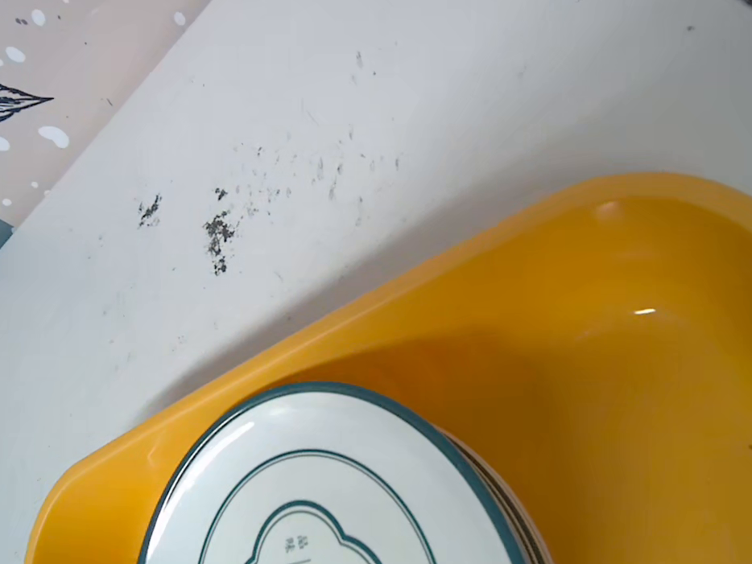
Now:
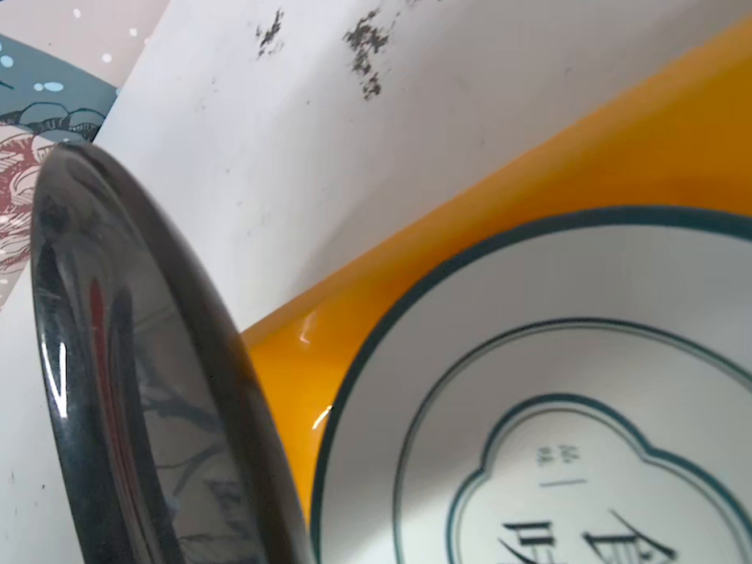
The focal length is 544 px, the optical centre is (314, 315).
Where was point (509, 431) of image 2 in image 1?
[270, 528]
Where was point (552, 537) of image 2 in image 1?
out of view
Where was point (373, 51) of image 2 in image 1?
[223, 240]
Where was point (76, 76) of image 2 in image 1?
out of view
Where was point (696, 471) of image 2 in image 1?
[365, 549]
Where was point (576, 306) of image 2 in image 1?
[308, 442]
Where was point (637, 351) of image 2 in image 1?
[339, 472]
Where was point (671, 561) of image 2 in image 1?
out of view
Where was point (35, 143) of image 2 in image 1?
out of view
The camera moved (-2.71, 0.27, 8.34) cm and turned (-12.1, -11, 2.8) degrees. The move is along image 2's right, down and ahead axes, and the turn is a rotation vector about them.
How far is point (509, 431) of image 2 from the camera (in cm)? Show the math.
In image 1: (270, 528)
Lens distortion: small, but non-square pixels can throw off triangulation
Depth by eye ≈ 15.9 cm
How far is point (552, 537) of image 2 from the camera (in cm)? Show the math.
In image 1: out of view, so can't triangulate
Depth by eye ≈ 14.8 cm
